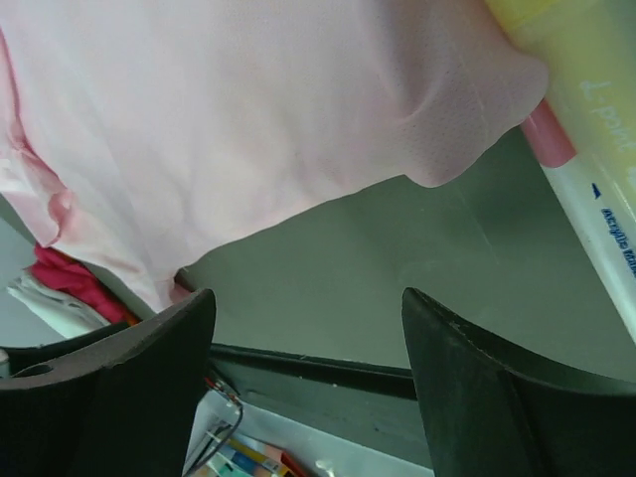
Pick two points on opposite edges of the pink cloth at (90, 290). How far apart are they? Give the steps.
True size ≈ 15.8 cm
Edge pixels: (38, 261), (130, 312)
Size in the image = sqrt((130 - 38)^2 + (312 - 261)^2) = 105 px
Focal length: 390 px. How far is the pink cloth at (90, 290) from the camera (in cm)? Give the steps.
Depth = focal length * true size / size in the image = 390 * 15.8 / 105 = 58.7 cm
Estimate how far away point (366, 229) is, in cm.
18.5
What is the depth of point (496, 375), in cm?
7.2
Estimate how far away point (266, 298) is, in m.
0.307
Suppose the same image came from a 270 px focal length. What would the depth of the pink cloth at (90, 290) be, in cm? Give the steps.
Depth = focal length * true size / size in the image = 270 * 15.8 / 105 = 40.6 cm
